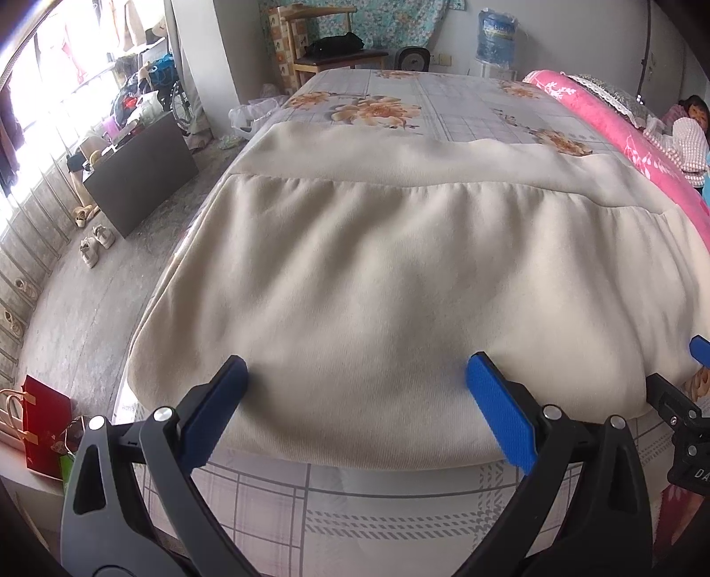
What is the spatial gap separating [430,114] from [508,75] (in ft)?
5.523

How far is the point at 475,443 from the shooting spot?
8.6cm

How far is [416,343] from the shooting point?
11.3cm

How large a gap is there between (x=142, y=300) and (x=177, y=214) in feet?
1.488

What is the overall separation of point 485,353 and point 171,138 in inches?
58.26

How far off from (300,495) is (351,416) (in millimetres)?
52

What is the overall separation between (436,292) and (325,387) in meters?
0.066

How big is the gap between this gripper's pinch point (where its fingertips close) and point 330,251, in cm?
5.3

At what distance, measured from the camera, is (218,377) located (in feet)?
0.287

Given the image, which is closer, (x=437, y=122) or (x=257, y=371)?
(x=257, y=371)

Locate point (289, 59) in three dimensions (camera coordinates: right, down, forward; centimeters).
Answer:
(-43.2, -142.0, 125.8)

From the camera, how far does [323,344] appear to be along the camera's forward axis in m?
0.114

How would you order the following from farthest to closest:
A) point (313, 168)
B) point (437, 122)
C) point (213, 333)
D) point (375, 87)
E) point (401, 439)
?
1. point (375, 87)
2. point (437, 122)
3. point (313, 168)
4. point (213, 333)
5. point (401, 439)

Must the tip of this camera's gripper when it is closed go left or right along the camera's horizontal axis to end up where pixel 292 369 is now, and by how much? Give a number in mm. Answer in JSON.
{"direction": "left", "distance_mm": 27}

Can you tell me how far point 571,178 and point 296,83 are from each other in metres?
1.810

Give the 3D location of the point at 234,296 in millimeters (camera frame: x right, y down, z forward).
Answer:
(-65, 7, 134)

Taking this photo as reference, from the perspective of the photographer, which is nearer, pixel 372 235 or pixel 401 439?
pixel 401 439

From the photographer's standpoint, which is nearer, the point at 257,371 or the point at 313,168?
the point at 257,371

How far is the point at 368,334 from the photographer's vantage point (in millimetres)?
115

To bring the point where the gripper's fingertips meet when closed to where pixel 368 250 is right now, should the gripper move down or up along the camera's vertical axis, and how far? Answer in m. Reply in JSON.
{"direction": "up", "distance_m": 0.051}

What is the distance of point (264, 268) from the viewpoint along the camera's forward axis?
0.139 metres

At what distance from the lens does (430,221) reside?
0.466 ft

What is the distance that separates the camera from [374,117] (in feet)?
0.995

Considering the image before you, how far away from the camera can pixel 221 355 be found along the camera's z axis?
0.387 feet

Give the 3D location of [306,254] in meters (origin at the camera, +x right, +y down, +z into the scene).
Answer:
(-0.027, -0.015, 0.141)

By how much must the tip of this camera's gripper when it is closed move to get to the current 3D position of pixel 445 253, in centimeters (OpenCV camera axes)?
(4.5, -5.0, 0.2)

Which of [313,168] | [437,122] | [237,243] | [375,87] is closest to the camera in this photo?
[237,243]
